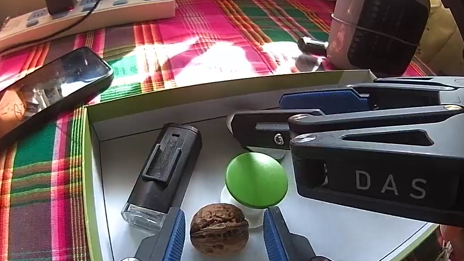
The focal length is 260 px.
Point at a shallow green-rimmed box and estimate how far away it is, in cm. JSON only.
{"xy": [88, 157], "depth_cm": 12.8}
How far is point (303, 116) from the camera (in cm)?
9.9
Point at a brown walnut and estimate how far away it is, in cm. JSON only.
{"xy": [219, 230], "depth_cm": 11.9}
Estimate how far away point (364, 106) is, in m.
0.13
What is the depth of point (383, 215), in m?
0.16
